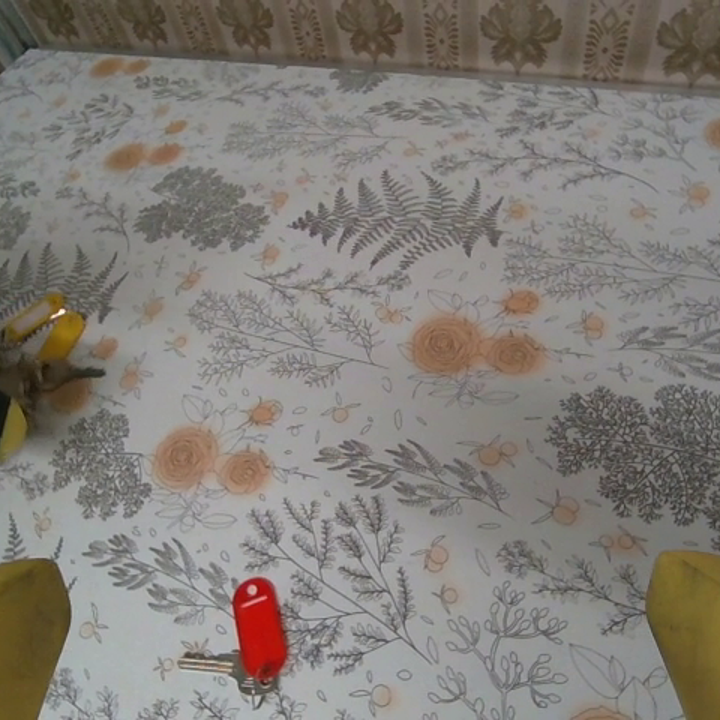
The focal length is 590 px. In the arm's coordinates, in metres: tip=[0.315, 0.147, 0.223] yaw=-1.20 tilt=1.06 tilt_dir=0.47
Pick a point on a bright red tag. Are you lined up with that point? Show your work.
Bright red tag: at (260, 627)
Spot straight below the gripper: (444, 702)
Error right in the image ≈ -0.086 m
Error up in the image ≈ 0.035 m
Image right, in the arm's axes = (cos(yaw), sin(yaw)) = (cos(-1.20), sin(-1.20)) = (0.362, -0.932)
Image up, in the arm's axes = (-sin(yaw), cos(yaw)) = (0.932, 0.362)
Move = error right · image right + error up · image up = -0.086 · (0.362, -0.932) + 0.035 · (0.932, 0.362) = (0.001, 0.093) m
New position = tip + move = (0.315, 0.147) + (0.001, 0.093) = (0.316, 0.240) m
Distance to move = √(0.001² + 0.093²) = 0.093 m
Lined up (within 0.02 m)? 0.093 ≥ 0.02, so no
